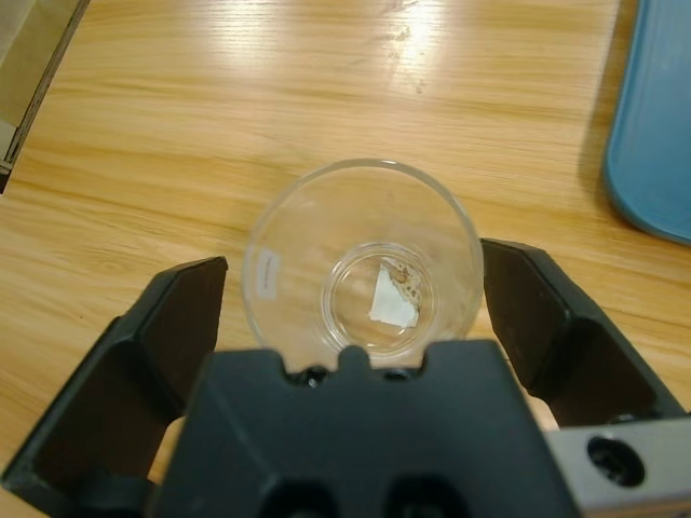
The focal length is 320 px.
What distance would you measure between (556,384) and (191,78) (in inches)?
11.23

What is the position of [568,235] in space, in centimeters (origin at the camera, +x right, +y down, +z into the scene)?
(10.9, -2.2, 16.2)

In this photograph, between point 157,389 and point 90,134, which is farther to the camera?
point 90,134

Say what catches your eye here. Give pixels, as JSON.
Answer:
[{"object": "glass cup", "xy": [363, 268]}]

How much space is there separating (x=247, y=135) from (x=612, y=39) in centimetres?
22.3

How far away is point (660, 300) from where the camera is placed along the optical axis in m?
0.149

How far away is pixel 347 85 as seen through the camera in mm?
204

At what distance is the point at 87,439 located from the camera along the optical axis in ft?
0.200

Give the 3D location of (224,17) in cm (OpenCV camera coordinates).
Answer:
(-9.6, -19.5, 23.5)

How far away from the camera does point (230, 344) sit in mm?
191

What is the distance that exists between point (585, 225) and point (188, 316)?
18.3cm

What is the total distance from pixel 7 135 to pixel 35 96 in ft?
0.214

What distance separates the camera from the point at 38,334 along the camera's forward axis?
221 mm

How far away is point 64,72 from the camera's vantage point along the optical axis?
0.263m

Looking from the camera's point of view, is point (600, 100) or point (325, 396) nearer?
point (325, 396)

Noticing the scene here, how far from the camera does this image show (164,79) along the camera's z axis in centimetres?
23.7

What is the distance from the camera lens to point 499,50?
0.613ft
